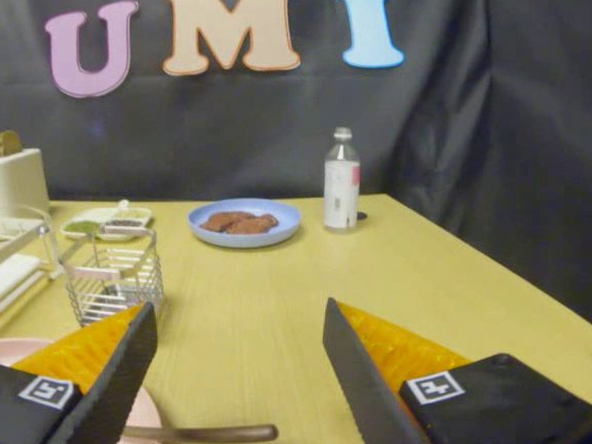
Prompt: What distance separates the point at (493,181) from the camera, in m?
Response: 0.832 m from the camera.

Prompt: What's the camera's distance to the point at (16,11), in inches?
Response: Approximately 21.6 in.

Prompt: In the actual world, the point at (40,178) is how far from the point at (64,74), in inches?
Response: roughly 16.1 in

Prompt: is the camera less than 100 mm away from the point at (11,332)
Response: Nope.

